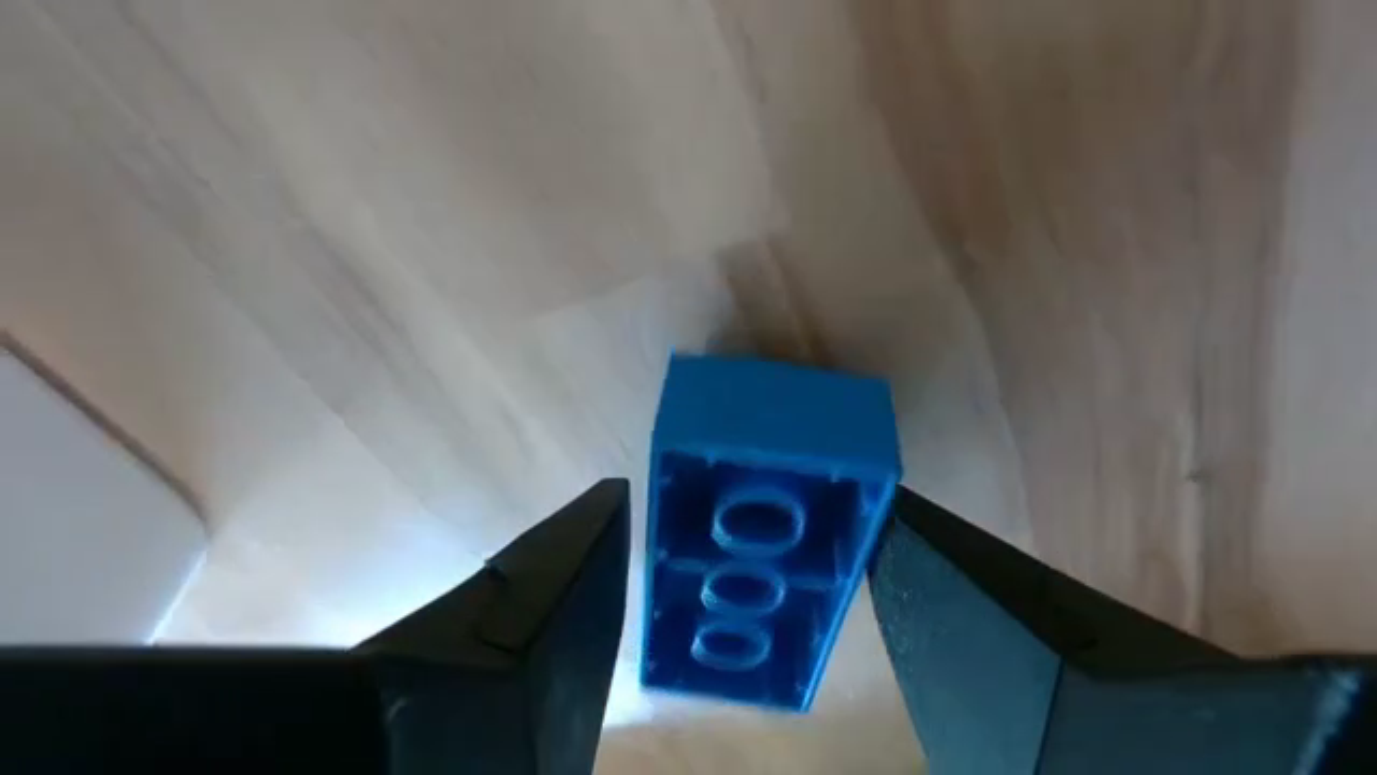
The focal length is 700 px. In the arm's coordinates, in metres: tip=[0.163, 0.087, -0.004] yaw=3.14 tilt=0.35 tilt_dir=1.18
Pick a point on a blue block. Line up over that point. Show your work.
Blue block: at (767, 528)
Where the gripper would land: (757, 515)
Gap right in the picture ≈ 0.002 m
Gap up in the picture ≈ 0.008 m
Picture right, in the arm's axes = (cos(yaw), sin(yaw)) = (cos(3.14), sin(3.14)) = (-1.000, 0.002)
Picture up, in the arm's axes = (-sin(yaw), cos(yaw)) = (-0.002, -1.000)
Move = gap right × picture right + gap up × picture up = 0.002 × (-1.000, 0.002) + 0.008 × (-0.002, -1.000) = (-0.002, -0.008) m
Goal = tip + move = (0.163, 0.087) + (-0.002, -0.008) = (0.161, 0.079) m
Distance to move = √((-0.002)² + (-0.008)²) = 0.008 m
Lined up before moving (within 0.02 m)? 0.008 < 0.02, so yes
